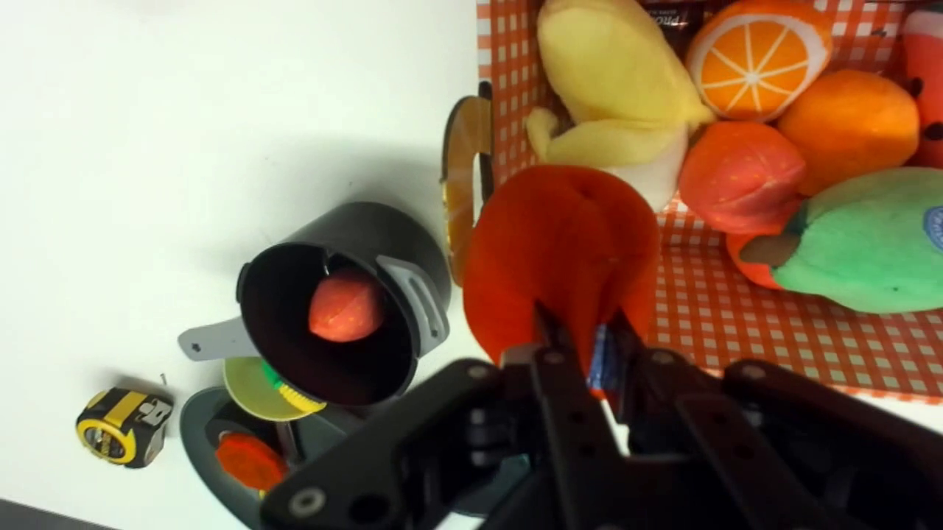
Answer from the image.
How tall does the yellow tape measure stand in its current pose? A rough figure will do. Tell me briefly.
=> I'd say 5 cm.
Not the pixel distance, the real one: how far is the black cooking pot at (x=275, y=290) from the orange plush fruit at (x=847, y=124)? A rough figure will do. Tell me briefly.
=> Roughly 32 cm in a straight line.
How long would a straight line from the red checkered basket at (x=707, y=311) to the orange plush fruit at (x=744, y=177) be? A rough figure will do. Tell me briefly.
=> 7 cm
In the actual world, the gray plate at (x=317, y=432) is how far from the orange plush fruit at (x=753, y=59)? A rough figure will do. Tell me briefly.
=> Somewhere around 42 cm.
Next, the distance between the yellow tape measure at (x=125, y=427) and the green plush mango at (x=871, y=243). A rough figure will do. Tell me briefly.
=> Estimated: 56 cm.
